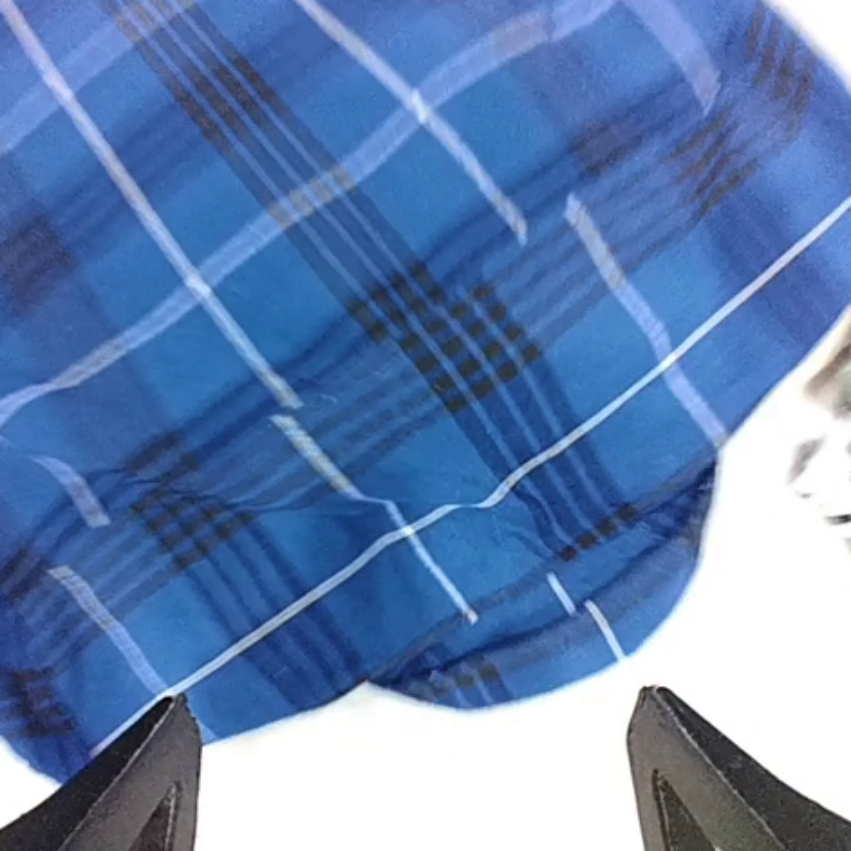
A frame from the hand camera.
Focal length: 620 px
gripper-frame offset to the plaid cloth near (302, 340), in mm? A rough figure will do.

left by 38 millimeters, up by 21 millimeters and forward by 145 millimeters

